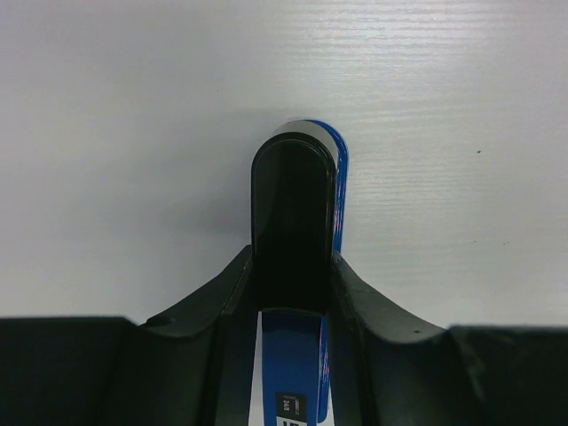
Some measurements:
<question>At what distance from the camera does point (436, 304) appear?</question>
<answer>Approximately 188 millimeters.</answer>
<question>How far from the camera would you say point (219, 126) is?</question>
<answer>Approximately 167 millimeters.</answer>
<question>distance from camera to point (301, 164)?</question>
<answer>Approximately 106 millimeters.</answer>
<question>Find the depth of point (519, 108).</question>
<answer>Approximately 163 millimeters.</answer>
